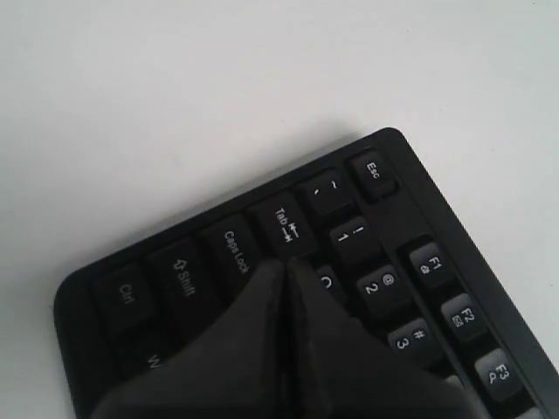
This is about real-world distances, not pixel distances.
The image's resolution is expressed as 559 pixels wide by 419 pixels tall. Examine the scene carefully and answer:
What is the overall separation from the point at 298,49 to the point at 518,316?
0.141 meters

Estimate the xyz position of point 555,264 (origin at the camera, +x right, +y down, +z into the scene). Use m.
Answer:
(0.113, 0.030, 0.177)

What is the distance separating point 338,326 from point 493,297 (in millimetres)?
93

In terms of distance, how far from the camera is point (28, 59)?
187 mm

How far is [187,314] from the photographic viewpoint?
14.0cm

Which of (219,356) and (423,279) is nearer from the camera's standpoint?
(219,356)

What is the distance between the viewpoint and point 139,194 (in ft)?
0.565

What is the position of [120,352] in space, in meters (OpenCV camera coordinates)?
(-0.050, 0.051, 0.137)

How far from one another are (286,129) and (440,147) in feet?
0.225

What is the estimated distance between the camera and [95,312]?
142 millimetres

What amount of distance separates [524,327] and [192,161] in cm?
13.5

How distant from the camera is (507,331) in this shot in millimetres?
144

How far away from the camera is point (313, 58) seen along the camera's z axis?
0.200 metres

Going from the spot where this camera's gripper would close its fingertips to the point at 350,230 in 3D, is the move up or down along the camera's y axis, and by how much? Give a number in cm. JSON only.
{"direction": "up", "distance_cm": 2.0}

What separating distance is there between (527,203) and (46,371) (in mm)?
196

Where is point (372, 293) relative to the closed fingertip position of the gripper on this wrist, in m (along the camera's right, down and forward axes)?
(0.030, 0.001, 0.024)

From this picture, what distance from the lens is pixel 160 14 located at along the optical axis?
200 mm

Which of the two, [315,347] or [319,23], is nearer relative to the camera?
[315,347]

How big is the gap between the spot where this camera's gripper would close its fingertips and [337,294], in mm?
30

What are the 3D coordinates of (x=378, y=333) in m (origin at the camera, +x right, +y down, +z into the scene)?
(0.032, 0.046, 0.140)

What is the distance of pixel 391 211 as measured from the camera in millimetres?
156

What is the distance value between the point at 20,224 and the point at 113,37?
0.296 ft

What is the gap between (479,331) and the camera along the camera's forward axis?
142mm

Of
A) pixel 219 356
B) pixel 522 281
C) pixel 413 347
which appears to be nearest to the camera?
pixel 219 356

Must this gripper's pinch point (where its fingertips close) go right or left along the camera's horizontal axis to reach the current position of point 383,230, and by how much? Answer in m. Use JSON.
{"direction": "right", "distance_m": 0.036}

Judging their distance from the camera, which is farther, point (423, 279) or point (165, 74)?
point (165, 74)

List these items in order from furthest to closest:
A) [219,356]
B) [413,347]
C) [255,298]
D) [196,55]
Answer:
[196,55], [413,347], [255,298], [219,356]
